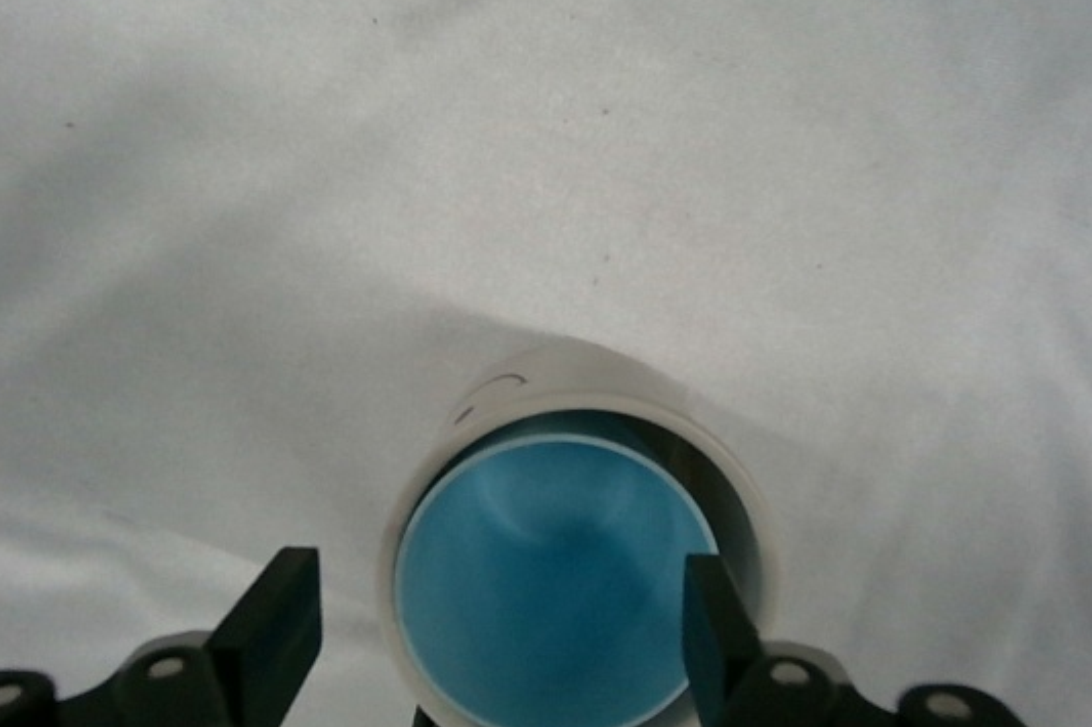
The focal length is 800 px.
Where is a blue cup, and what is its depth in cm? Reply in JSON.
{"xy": [552, 539], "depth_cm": 24.9}
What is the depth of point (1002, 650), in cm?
27.2
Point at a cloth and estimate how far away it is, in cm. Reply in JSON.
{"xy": [296, 109], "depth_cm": 24.7}
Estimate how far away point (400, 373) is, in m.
0.258
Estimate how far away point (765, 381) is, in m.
0.259
